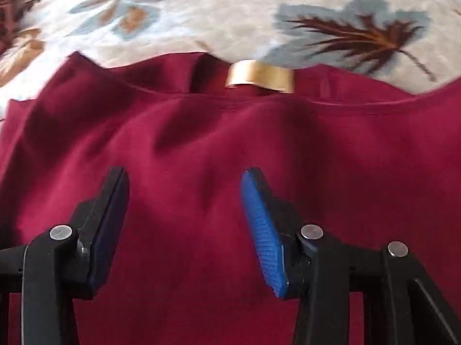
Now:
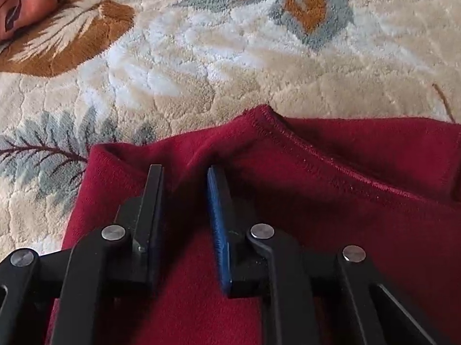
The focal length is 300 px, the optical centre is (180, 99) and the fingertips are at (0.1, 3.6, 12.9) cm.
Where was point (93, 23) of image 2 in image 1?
[24, 53]
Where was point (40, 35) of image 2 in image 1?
out of view
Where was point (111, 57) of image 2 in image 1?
[31, 68]
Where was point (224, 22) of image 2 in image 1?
[87, 38]
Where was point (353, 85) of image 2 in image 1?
[141, 52]
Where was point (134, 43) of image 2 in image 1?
[42, 59]
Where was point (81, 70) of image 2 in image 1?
[16, 79]
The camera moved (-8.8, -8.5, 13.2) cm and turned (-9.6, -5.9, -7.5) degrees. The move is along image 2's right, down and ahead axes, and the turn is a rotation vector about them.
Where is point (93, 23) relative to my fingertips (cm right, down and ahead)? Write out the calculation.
Match in image 1: (24, 53)
Lens distortion: too large to triangulate
Depth: about 23.0 cm
Right of the camera: about -7.1 cm
Down from the camera: about -6.2 cm
Offset = (right, down, depth) - fingertips = (-7.1, -6.2, 23.0) - (0.1, 3.6, 12.9) = (-7.2, -9.8, 10.1) cm
If I closed now, would that point be between the fingertips? no
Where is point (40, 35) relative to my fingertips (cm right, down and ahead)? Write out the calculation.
Match in image 1: out of view, so can't triangulate
Depth: about 25.9 cm
Right of the camera: about -13.4 cm
Down from the camera: about -6.2 cm
Offset = (right, down, depth) - fingertips = (-13.4, -6.2, 25.9) - (0.1, 3.6, 12.9) = (-13.5, -9.8, 13.0) cm
If I closed now, would that point be between the fingertips? no
